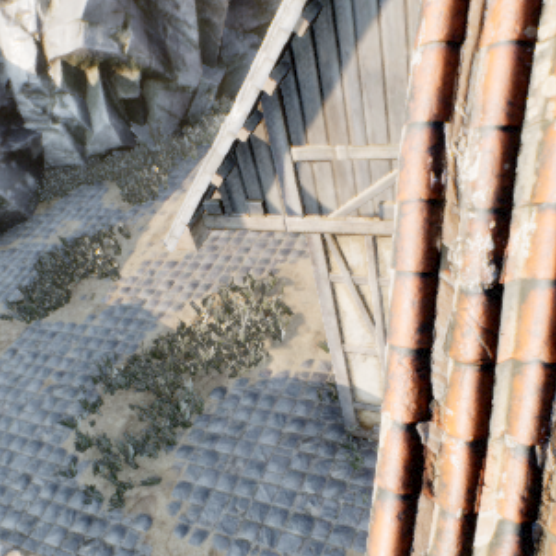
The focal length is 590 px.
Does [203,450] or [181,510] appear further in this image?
[203,450]

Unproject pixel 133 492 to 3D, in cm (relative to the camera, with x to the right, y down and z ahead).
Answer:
(-177, 263, 674)

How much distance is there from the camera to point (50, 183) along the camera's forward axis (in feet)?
45.3

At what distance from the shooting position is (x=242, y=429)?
7175 mm

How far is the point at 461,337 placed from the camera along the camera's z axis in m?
1.73

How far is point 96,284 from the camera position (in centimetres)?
1045

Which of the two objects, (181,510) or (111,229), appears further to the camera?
(111,229)

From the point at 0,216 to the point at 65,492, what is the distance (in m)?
7.72

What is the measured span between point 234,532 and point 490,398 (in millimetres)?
5108

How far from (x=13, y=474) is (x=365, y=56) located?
6.64 metres

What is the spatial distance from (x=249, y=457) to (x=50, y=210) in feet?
28.3

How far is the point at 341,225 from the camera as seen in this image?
465 cm

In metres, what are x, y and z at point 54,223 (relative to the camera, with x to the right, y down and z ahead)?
(-4.79, -1.06, 12.60)

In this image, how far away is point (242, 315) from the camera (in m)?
8.57

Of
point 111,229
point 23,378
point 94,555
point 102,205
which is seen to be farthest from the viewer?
point 102,205

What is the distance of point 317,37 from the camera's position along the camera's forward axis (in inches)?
153

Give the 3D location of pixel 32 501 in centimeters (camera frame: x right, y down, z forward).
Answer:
(-314, 285, 693)

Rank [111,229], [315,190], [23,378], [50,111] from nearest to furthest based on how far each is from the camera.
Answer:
1. [315,190]
2. [23,378]
3. [111,229]
4. [50,111]

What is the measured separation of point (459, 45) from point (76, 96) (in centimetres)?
1347

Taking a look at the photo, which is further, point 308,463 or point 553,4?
point 308,463

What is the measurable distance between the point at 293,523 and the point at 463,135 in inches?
204

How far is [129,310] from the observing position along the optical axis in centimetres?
964

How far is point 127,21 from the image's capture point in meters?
13.6
